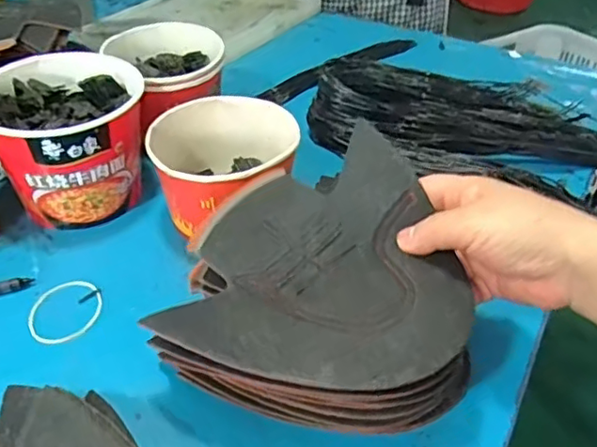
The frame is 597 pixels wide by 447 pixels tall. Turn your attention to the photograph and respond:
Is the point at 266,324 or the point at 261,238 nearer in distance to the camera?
the point at 266,324

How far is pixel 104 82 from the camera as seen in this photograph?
0.522 metres

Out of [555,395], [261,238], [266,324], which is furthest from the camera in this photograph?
[555,395]

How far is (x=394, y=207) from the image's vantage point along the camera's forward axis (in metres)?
0.391

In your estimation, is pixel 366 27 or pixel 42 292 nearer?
pixel 42 292

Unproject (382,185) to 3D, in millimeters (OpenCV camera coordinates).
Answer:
(55, -25, 398)

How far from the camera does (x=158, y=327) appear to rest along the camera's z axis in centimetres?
34.2

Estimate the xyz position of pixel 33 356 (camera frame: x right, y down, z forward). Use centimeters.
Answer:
(-18.1, 9.1, 40.9)

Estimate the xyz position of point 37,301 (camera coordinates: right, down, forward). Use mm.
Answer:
(-194, 58, 443)

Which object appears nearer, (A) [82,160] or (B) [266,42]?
(A) [82,160]

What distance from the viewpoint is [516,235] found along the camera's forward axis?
1.062ft

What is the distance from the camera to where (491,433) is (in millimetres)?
374

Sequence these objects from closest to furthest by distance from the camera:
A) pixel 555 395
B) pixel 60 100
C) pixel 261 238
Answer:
pixel 261 238, pixel 60 100, pixel 555 395

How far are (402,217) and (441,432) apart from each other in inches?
5.35

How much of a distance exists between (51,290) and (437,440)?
0.296 metres

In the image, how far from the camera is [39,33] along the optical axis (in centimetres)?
57.3

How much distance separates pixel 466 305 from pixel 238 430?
0.519 ft

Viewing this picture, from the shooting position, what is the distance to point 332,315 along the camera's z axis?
343mm

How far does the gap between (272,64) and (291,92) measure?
0.327ft

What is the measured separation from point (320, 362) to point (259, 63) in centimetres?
54.4

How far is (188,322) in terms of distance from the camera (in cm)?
34.4

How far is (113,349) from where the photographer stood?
1.356ft

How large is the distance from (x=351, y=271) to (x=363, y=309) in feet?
0.100
